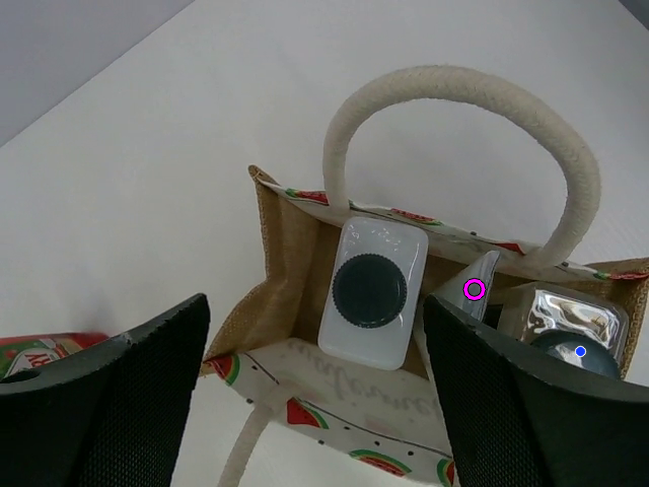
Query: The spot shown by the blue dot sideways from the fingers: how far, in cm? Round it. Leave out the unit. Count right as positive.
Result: 11
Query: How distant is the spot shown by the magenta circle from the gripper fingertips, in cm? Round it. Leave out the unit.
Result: 7
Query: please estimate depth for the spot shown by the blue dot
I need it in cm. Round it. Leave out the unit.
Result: 17
